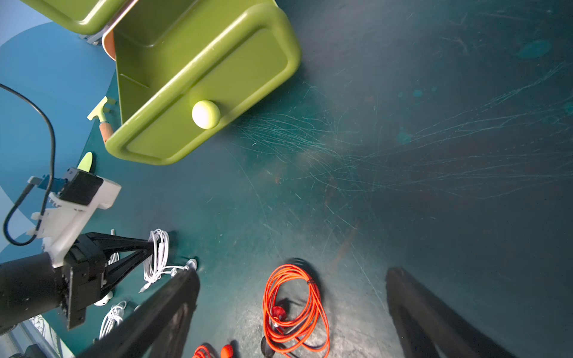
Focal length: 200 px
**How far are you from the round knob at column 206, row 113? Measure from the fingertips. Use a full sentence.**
The round knob at column 206, row 113 lies roughly 14.6 centimetres from the fingertips.

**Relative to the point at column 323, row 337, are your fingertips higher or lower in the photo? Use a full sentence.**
The fingertips are higher in the photo.

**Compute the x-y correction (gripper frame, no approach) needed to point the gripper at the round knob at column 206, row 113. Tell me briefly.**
You'd move 7.3 centimetres left and 4.9 centimetres up.

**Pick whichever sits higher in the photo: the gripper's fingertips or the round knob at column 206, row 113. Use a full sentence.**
The round knob at column 206, row 113 is higher in the photo.

